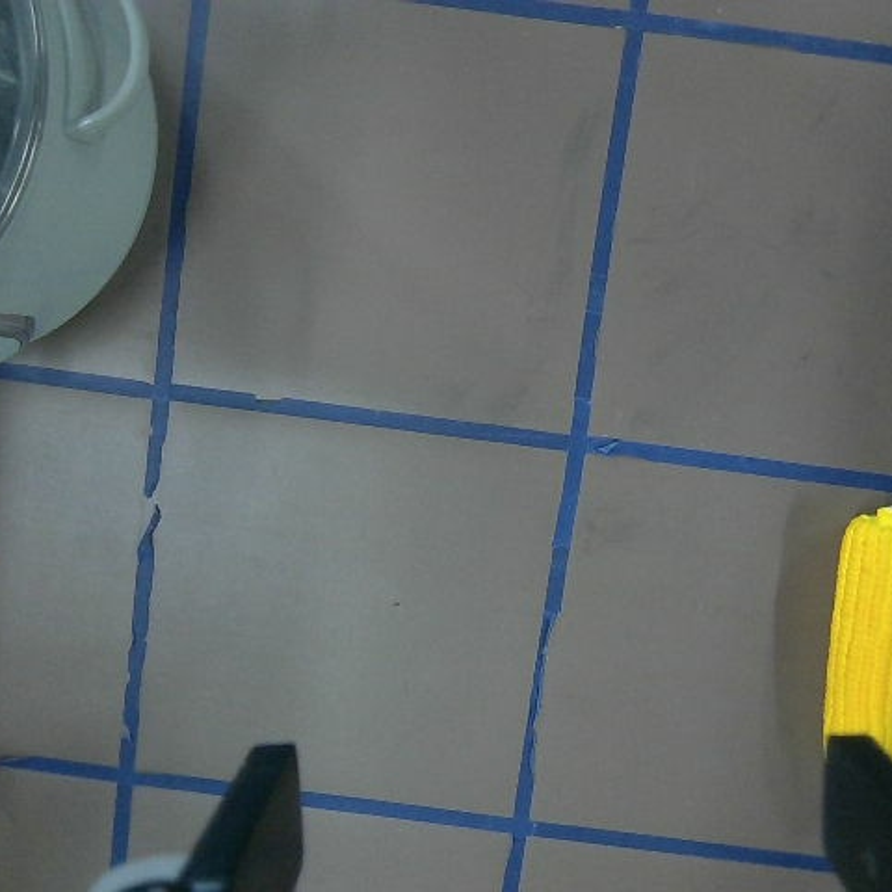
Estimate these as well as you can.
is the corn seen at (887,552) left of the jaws no
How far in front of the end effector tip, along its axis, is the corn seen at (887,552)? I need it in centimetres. I'd say 30.3 centimetres.
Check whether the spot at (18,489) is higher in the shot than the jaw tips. Yes.
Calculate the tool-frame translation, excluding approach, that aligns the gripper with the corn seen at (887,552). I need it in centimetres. Shift 19.7 centimetres to the right and 2.9 centimetres down.
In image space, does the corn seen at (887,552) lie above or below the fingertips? In the 2D image, the corn seen at (887,552) is above the fingertips.
